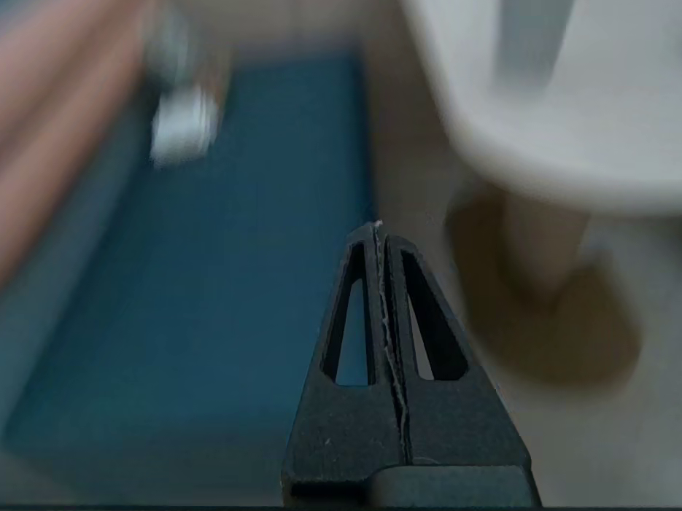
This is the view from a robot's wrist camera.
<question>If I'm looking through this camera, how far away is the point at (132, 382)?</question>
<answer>639 mm</answer>
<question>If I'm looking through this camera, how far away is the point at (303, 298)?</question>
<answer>704 mm</answer>
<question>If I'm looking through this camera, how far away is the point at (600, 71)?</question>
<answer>496 mm</answer>
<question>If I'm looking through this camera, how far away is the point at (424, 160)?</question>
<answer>1668 mm</answer>
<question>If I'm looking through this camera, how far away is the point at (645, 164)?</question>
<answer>382 mm</answer>
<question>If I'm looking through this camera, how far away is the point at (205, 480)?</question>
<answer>718 mm</answer>
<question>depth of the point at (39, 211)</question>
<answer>685 mm</answer>
